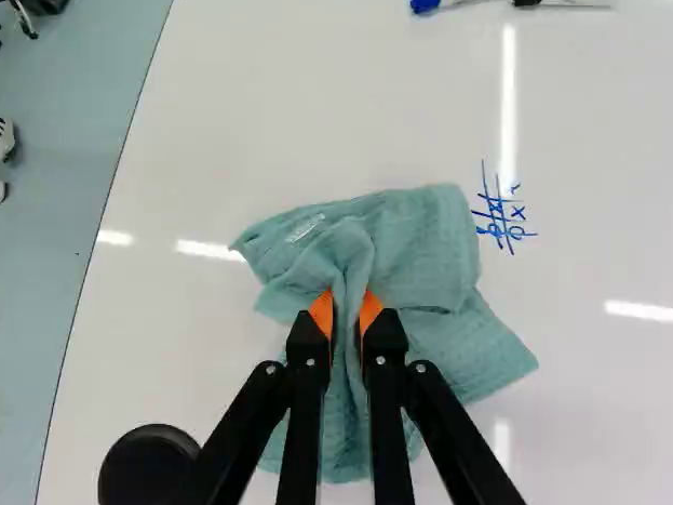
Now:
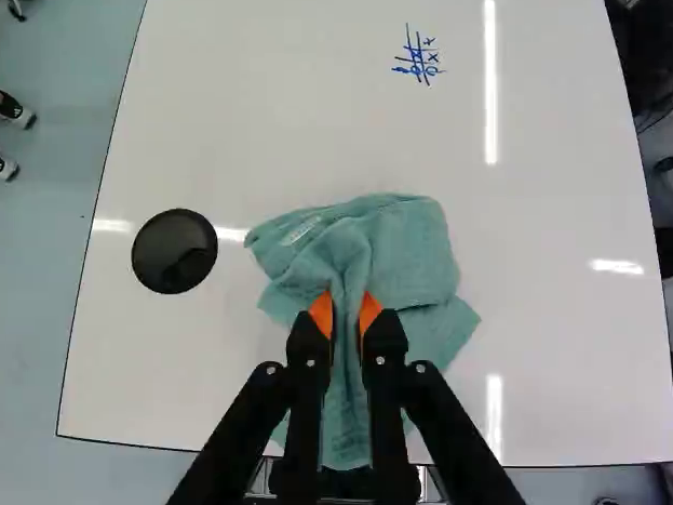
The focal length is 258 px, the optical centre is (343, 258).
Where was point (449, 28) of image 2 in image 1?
[540, 170]
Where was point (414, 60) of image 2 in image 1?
[492, 215]
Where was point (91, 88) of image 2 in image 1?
[100, 115]
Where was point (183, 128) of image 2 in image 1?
[177, 293]
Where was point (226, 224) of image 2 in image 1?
hidden
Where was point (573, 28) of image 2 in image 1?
out of view
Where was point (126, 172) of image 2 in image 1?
[98, 353]
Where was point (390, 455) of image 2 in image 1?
on the gripper
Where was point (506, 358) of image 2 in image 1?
out of view
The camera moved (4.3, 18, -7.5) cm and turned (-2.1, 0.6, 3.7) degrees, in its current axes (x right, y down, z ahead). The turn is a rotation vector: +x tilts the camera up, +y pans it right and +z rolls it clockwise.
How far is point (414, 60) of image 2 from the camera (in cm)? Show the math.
Same point in image 1: (492, 215)
Lens distortion: small
Without the rotation = (492, 215) rotated by (2.1, -0.6, -3.7) degrees = (486, 196)
Shift in y = 196 - 60 = 136 px
Pixels from centre = 196 - 258 = -62 px
Depth = (focal length · move down - pixels from centre · move ahead) / shift = (258 · 18 - (-62) · (-7.5)) / 136 = (4644 - 465) / 136 = 4179 / 136 = 30.7 cm
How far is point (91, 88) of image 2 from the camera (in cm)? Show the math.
Same point in image 1: (100, 115)
Lens distortion: too large to triangulate
Estimated depth ≈ 109.9 cm
